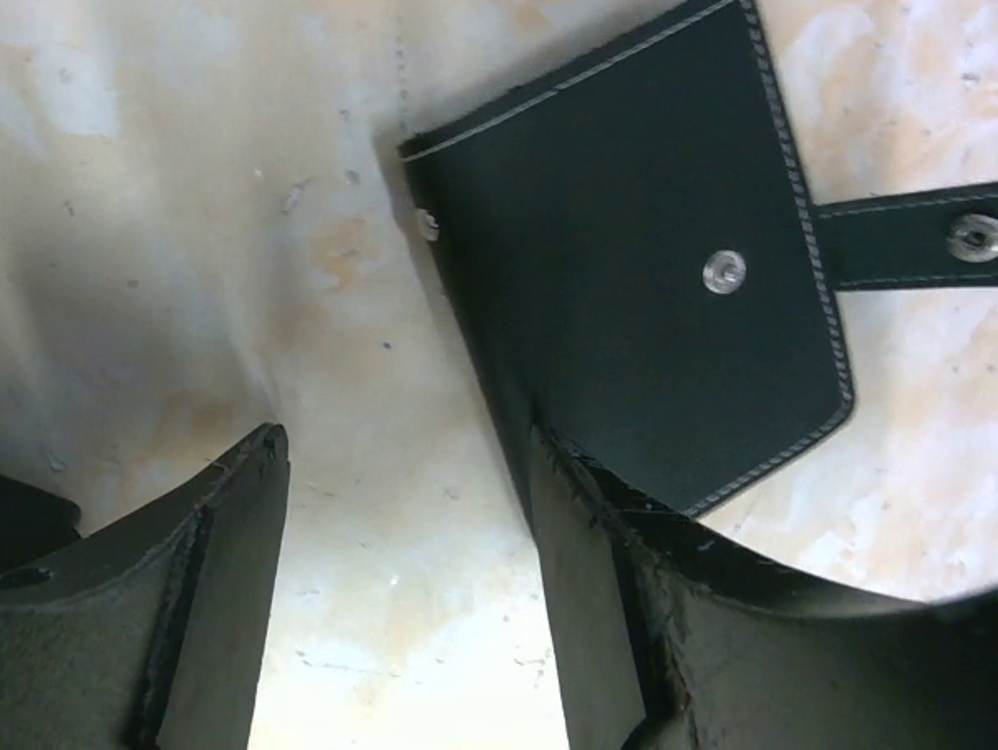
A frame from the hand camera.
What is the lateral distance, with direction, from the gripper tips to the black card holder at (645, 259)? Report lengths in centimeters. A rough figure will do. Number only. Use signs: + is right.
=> 5
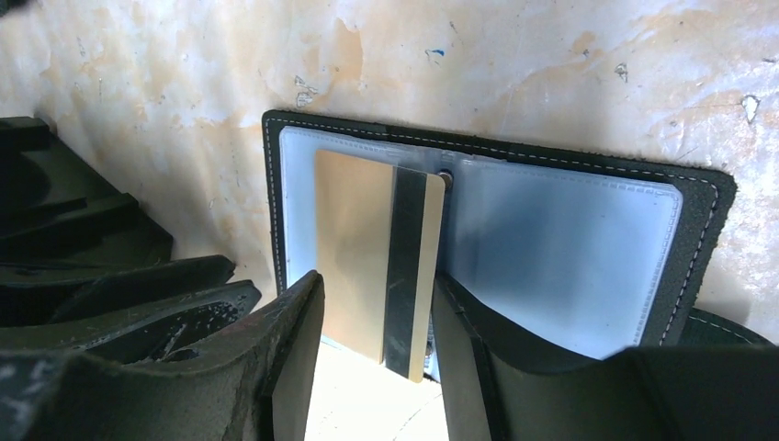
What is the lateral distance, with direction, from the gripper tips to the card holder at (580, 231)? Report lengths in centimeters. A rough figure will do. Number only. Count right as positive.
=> 6
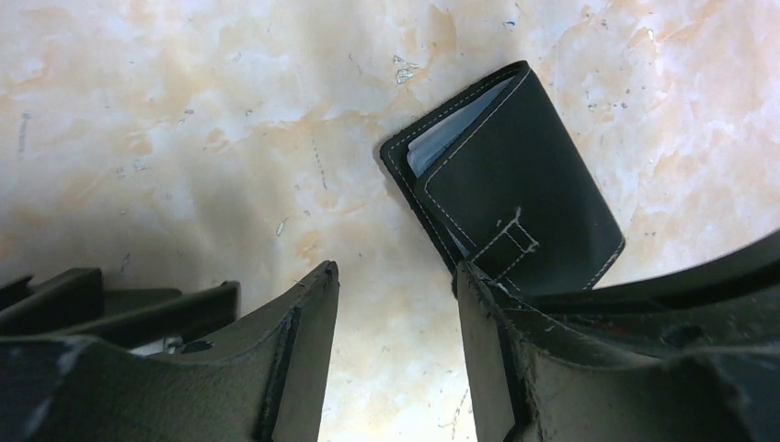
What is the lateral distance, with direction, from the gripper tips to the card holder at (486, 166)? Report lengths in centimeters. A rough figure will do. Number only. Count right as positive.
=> 4
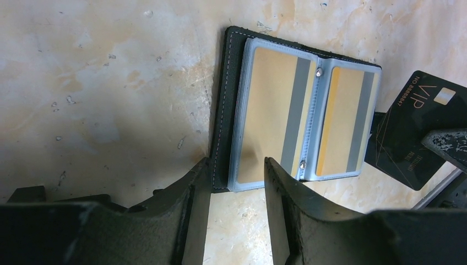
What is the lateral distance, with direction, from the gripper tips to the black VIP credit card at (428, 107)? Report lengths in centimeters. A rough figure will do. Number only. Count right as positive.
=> 15
